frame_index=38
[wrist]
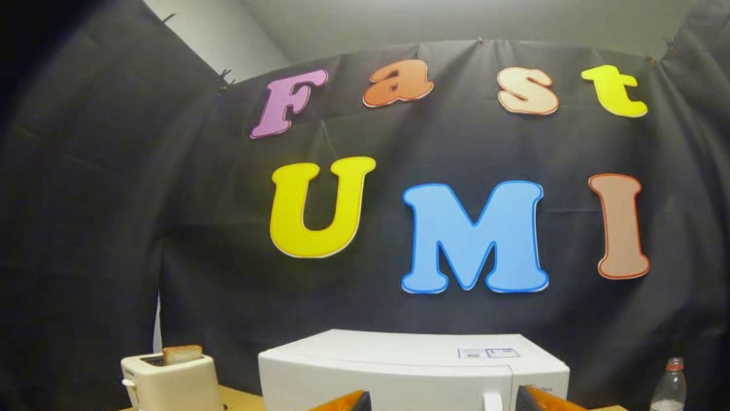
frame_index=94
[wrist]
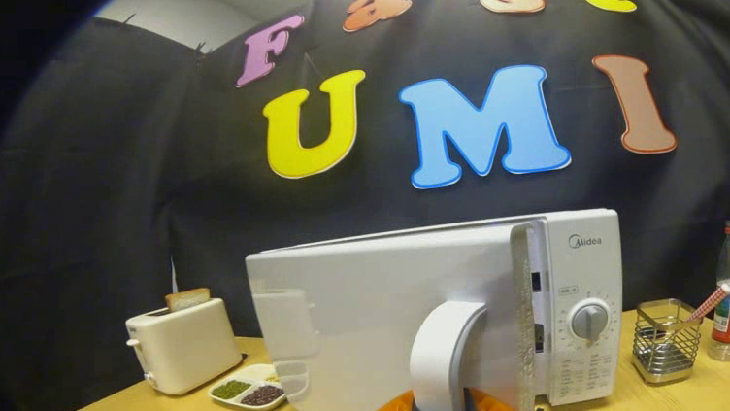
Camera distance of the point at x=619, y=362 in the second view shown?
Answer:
approximately 27.5 cm
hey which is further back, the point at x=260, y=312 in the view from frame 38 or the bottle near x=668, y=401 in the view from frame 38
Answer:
the point at x=260, y=312 in the view from frame 38
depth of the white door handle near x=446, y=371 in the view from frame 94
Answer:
approximately 9.3 cm
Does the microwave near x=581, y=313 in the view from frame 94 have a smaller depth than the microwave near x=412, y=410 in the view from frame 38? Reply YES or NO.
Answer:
YES
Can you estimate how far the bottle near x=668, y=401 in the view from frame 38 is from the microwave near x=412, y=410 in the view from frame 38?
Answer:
approximately 38.9 cm
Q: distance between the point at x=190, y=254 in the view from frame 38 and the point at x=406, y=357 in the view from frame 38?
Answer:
approximately 85.1 cm
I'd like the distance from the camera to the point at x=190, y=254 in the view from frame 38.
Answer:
approximately 93.3 cm
